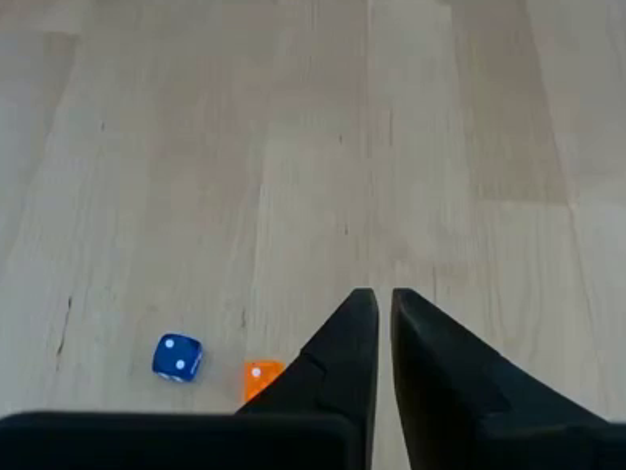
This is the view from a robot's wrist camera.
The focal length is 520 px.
Need depth of the surface at (x=82, y=16) from the camera. [centimetres] Just the number.
26.9
Report the point-to-point distance between the surface at (x=607, y=395) and the surface at (x=356, y=248). [centimetres] Just the number.
12.3
How far into the scene is the surface at (x=305, y=202), counting from the camera, in centimetres? Just the number.
24.1
What's the camera's distance to the surface at (x=187, y=293), in centimetres? Just the number.
22.2
How far is the surface at (x=224, y=376) from where the picture was taken, in centimetres? Just the number.
20.6
How far does the camera sit from the surface at (x=607, y=395), in centimetres? Just the number.
21.5
